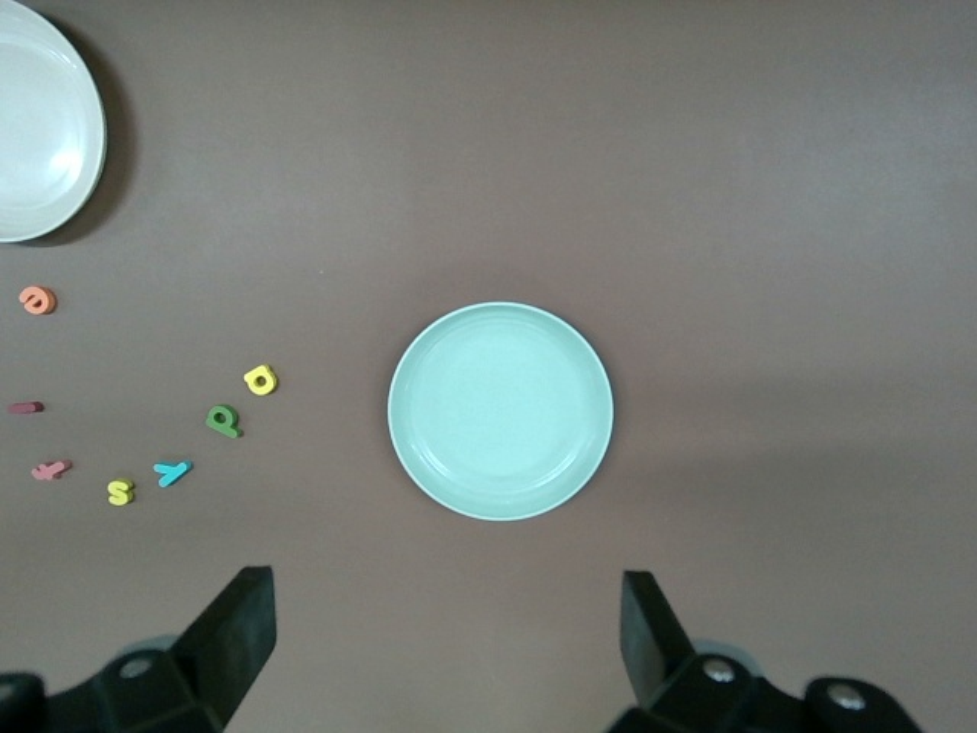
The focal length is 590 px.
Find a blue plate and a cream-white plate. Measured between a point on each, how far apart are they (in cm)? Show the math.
Blue plate: pixel (499, 408), depth ≈ 54.3 cm
Cream-white plate: pixel (52, 118), depth ≈ 51.5 cm
Difference across the image ≈ 47.0 cm
Depth difference = 54.3 - 51.5 = 2.8 cm
Straight-line distance = √(difference across the image² + depth difference²) = √(47.0² + 2.8²) = 47.1 cm
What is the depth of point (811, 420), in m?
0.538
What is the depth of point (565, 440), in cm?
54.4
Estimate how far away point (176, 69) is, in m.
0.510
